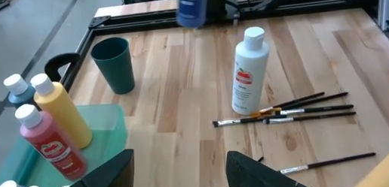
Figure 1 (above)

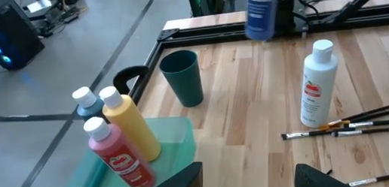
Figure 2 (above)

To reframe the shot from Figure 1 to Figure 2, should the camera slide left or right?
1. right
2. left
2
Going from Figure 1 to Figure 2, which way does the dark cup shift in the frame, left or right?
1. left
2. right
2
